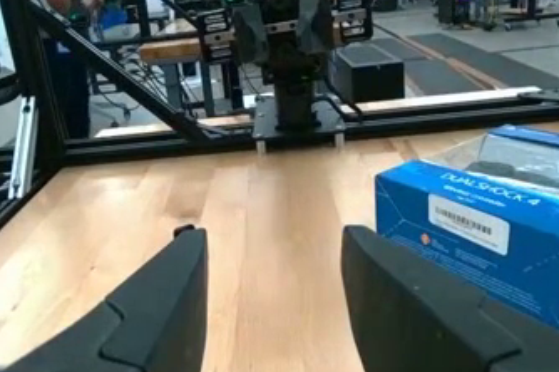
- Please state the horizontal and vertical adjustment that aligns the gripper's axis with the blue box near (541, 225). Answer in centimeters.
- The in-plane displacement from the gripper axis to the blue box near (541, 225) amounts to 18.9 centimeters to the right and 10.7 centimeters down.
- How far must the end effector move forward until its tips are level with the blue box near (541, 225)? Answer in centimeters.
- The axial distance from the jaws to the blue box near (541, 225) is 21.8 centimeters.
